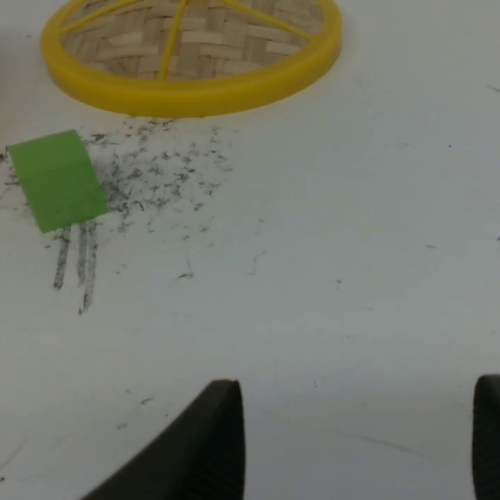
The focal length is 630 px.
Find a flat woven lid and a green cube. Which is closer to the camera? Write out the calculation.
Flat woven lid: pixel (192, 49), depth ≈ 42.2 cm
Green cube: pixel (57, 180), depth ≈ 31.5 cm
Depths: 31.5 < 42.2
Closer to the camera: green cube
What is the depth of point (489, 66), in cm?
45.7
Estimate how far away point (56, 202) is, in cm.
32.1
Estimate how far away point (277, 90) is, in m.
0.419
